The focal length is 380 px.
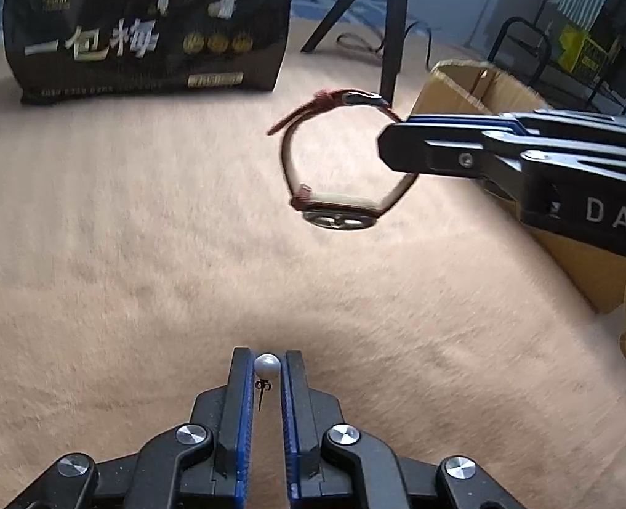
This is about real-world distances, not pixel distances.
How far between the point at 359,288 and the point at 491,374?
0.301 ft

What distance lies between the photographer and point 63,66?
0.735ft

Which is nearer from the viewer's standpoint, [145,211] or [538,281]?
[145,211]

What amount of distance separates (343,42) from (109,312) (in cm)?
43.8

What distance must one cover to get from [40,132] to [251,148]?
161 millimetres

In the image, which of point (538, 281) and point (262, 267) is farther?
point (538, 281)

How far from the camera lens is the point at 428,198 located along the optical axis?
270 mm

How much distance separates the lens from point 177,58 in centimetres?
26.0

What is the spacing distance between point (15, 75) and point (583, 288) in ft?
1.638

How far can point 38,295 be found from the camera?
0.485ft

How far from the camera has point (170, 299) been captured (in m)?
0.169

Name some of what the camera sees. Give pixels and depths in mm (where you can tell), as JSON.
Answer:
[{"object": "tan plush blanket", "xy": [48, 258], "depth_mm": 161}, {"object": "black printed bag", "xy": [152, 12], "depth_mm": 229}, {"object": "pearl stud earring", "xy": [266, 367]}]

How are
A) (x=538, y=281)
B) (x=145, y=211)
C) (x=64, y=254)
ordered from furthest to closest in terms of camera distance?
(x=538, y=281) > (x=145, y=211) > (x=64, y=254)

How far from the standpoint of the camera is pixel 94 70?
239mm

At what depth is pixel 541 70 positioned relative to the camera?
143.3cm

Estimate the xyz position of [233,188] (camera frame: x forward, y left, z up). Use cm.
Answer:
(22.5, 4.8, 4.1)

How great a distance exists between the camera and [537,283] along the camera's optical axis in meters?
0.248

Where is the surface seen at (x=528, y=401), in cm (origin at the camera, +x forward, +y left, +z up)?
(18.6, -13.0, -8.4)
